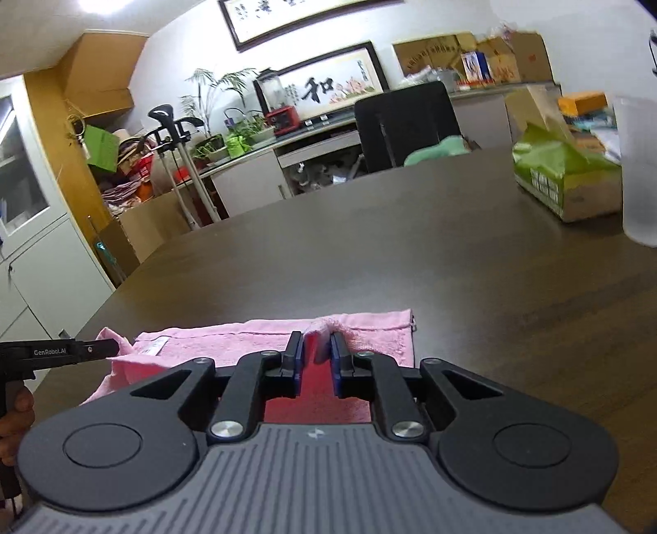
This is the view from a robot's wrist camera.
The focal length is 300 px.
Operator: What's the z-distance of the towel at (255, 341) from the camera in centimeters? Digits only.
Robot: 25.0
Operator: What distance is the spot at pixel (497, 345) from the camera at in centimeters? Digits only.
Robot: 17.1
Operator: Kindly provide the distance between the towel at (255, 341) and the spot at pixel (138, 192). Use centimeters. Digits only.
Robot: 216.4
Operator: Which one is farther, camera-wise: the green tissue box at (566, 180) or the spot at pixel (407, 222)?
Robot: spot at pixel (407, 222)
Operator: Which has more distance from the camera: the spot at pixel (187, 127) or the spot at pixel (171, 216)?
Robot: spot at pixel (171, 216)
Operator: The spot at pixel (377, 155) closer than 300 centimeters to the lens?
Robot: Yes.
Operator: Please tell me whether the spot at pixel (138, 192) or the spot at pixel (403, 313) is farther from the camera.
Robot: spot at pixel (138, 192)
